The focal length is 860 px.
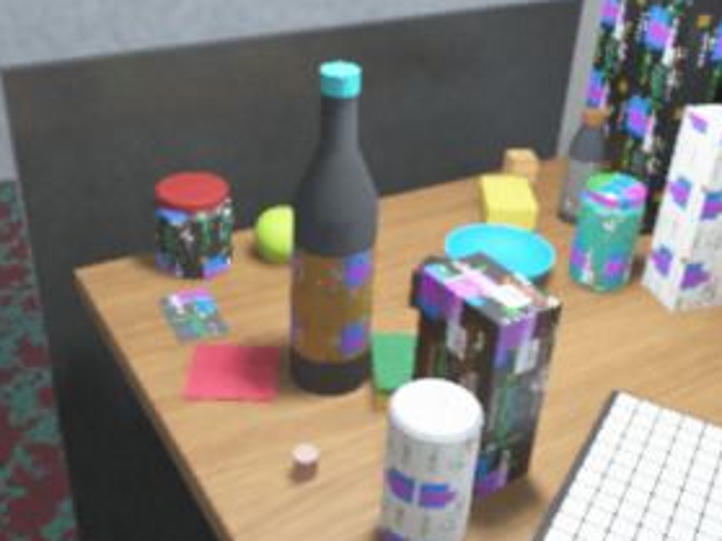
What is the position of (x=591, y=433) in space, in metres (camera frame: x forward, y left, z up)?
(0.756, -0.199, -0.141)

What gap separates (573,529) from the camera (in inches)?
25.86

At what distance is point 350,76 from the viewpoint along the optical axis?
66.8cm

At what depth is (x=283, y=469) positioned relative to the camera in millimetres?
716

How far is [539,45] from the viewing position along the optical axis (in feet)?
4.910

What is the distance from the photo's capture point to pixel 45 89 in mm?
1080

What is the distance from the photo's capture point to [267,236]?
97.2 centimetres

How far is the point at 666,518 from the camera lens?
0.675 metres

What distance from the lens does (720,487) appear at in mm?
706

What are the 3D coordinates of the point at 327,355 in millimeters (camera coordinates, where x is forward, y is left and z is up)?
(776, 32, -77)

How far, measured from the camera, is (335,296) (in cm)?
74.3
